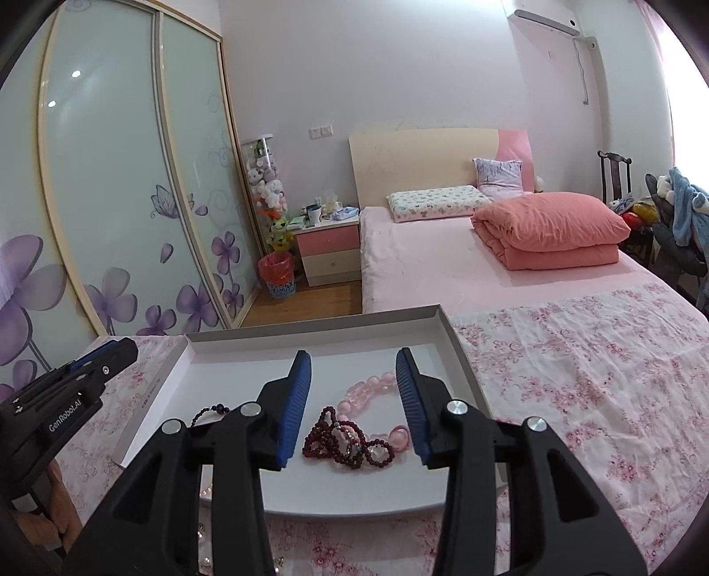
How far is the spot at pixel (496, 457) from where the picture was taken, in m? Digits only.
0.063
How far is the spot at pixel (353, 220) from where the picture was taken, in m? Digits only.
1.801
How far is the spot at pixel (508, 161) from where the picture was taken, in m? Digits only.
1.704
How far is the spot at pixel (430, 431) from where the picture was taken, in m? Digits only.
0.070
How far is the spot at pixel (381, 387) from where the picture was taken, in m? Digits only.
0.238
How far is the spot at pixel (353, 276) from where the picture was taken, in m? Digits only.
1.970
